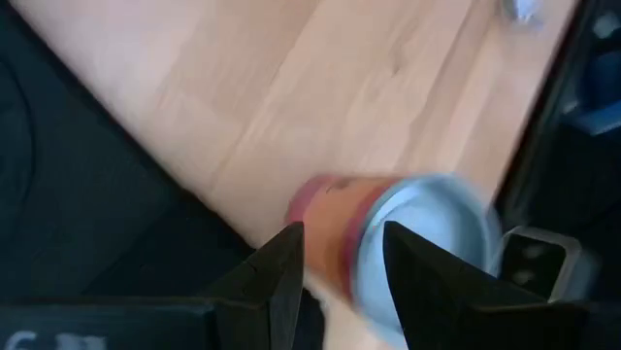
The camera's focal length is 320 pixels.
> Depth of the can at pixel 330,226 from the viewer, in cm?
about 13.2 cm
> how far away is the spot at 548,171 from the camera in this shot
Answer in cm.
about 29.7 cm
> Checking: how far is the spot at 474,96 from my camera right now, in cm?
about 23.4 cm
> Judge whether the spot at 315,90 lies more than 10 cm away from the camera. Reply YES or NO.
YES
> Tell me how far into the scene the spot at 260,289 sits, measured from the camera. Answer in cm.
about 6.1 cm
> How far away from the viewer does the spot at 113,78 sit, in cm?
about 15.0 cm
> Determine whether the spot at 257,52 or the spot at 103,223 is closer to the camera.
the spot at 103,223
